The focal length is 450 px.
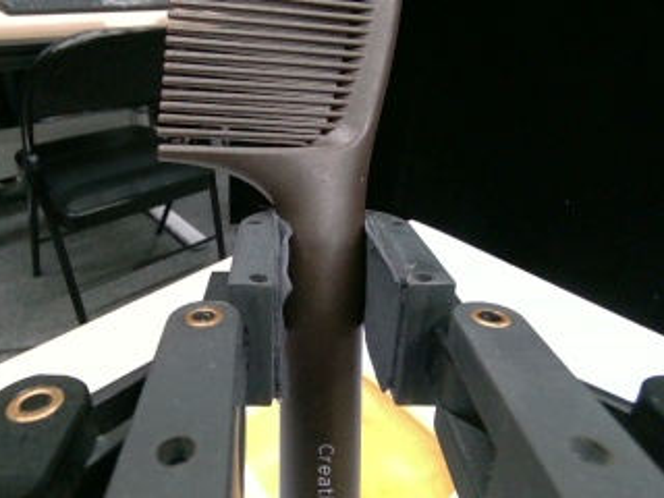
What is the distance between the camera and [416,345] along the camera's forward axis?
84 millimetres

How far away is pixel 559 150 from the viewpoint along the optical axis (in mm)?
989

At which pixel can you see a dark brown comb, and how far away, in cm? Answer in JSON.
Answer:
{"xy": [322, 312], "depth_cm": 10.0}

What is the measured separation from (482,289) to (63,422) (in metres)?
0.45

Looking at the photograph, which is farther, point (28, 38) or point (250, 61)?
point (28, 38)

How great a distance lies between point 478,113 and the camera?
1.08 m

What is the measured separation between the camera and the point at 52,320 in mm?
1197

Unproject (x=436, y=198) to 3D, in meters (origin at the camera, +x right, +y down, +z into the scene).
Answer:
(0.277, -0.137, 1.239)

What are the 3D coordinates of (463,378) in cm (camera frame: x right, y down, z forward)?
(2.0, 2.0, 7.1)

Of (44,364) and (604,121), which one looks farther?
(604,121)

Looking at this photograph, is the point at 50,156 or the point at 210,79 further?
the point at 50,156

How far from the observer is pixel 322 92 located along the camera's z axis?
0.322ft

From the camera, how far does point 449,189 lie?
3.950 feet

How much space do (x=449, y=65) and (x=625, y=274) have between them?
600mm

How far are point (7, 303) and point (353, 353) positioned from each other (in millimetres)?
1477

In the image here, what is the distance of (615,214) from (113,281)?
1328 millimetres

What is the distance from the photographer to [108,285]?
1.34 m

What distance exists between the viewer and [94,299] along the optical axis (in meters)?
1.28

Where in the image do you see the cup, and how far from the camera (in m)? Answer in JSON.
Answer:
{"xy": [395, 445], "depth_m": 0.213}
